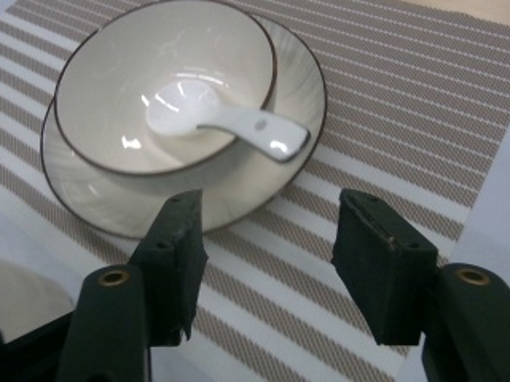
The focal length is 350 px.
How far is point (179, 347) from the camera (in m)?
0.183
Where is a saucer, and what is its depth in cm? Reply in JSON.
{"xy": [115, 201], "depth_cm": 21.5}
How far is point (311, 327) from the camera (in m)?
0.178
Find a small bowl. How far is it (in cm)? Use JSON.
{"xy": [174, 42], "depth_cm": 21.0}
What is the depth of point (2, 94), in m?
0.296
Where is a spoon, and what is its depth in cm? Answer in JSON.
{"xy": [185, 109], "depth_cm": 20.6}
